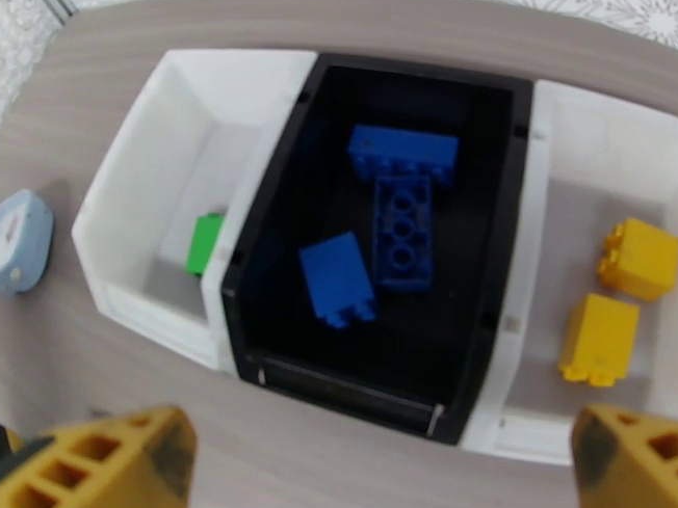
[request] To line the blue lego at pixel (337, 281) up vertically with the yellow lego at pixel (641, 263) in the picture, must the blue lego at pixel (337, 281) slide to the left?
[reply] No.
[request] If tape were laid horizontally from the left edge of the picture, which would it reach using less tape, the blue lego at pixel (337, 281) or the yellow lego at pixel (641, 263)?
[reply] The blue lego.
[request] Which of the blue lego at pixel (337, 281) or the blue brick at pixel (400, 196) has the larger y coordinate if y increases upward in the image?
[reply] The blue brick.
